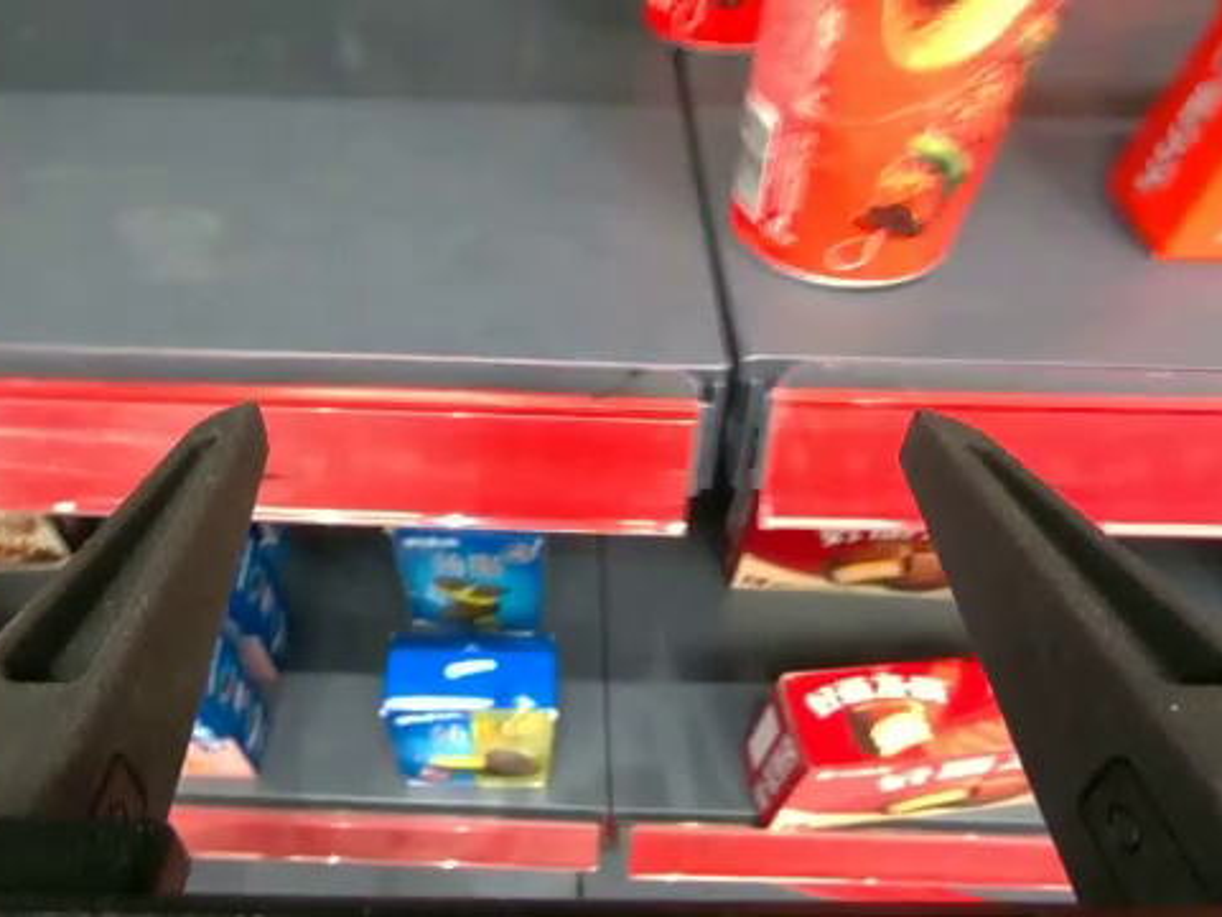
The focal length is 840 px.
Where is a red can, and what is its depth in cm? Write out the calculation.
Pixel: (887, 77)
Endpoints: (743, 115), (995, 149)
Apparent size = √((995 - 743)² + (149 - 115)²) = 254 px
Physical size ≈ 6.5 cm
Distance = focal length · physical size / apparent size = 840 · 6.5 / 254 = 21.5 cm
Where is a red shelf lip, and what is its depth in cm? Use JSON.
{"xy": [390, 457], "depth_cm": 23.2}
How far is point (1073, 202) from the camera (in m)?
0.269
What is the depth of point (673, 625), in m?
0.601
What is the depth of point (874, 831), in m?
0.519
